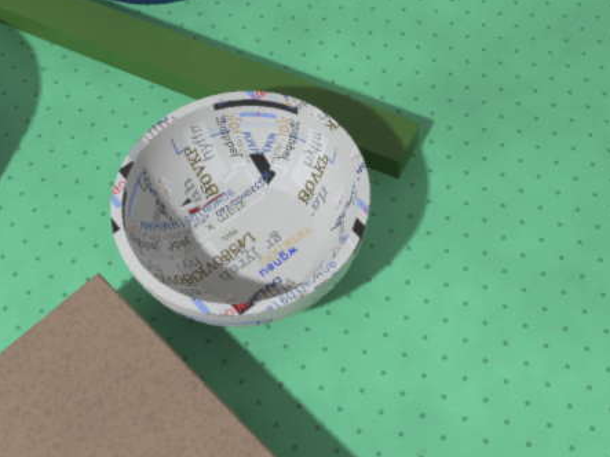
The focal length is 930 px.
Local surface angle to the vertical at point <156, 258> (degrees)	31
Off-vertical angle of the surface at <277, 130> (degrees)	19
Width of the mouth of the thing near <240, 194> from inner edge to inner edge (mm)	80
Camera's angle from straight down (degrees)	29
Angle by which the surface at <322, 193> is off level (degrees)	53
